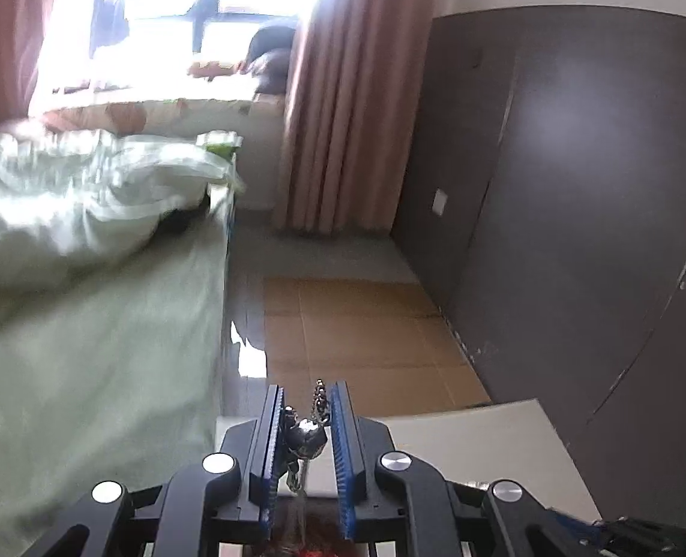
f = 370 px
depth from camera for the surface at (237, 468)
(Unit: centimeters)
7.2 cm
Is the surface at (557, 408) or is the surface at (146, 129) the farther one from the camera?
The surface at (146, 129)
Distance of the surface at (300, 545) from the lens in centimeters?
24.2 cm
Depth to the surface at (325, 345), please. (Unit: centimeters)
117.8 cm
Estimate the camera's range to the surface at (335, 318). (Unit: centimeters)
130.5 cm
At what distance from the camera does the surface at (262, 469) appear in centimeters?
7.3 cm
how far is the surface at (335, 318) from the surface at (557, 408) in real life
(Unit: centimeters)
80.1 cm
